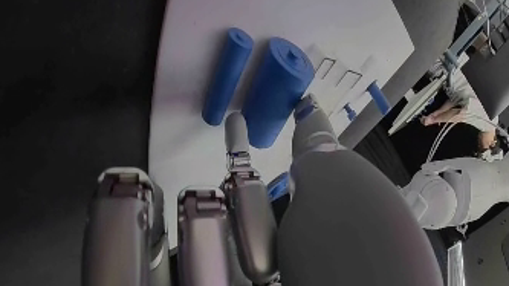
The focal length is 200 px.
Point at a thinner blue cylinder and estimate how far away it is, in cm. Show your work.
Position in the image: (228, 77)
Opposite edges: (211, 124), (243, 30)
Size in the image = sqrt((243 - 211)**2 + (124 - 30)**2) = 99 px
True size ~ 4.9 cm
Distance from the camera = focal length * true size / size in the image = 200 * 4.9 / 99 = 9.9 cm
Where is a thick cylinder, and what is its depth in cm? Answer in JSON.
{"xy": [275, 91], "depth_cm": 11.8}
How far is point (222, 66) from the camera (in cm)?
9.7
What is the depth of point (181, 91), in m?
0.105
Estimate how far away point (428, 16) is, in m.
0.226
